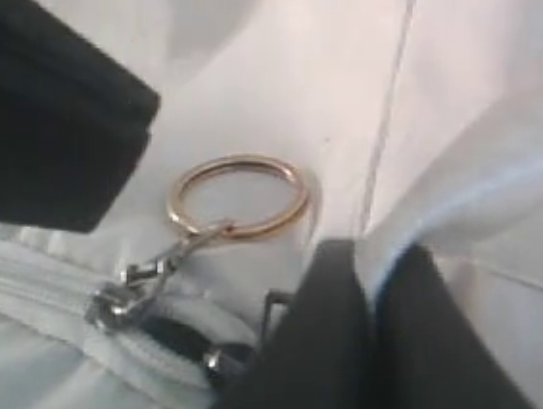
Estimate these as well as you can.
Let me know whether the surface at (304,331) is farther from the camera than 20 cm. Write 1 for yes and 0 for no.
=> 0
Tell me the distance from the camera to the surface at (361,333).
=> 9.6 cm
How much farther from the viewer is the surface at (319,265) than the surface at (424,383)?
=> 2.3 cm
